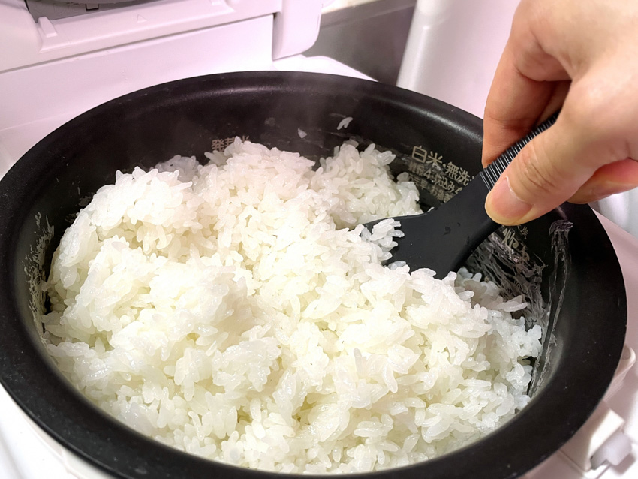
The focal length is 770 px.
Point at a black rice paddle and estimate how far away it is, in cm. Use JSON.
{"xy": [455, 220], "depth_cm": 38.5}
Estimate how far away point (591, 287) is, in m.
0.323
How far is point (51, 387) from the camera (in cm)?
27.5
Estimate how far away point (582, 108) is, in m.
0.252
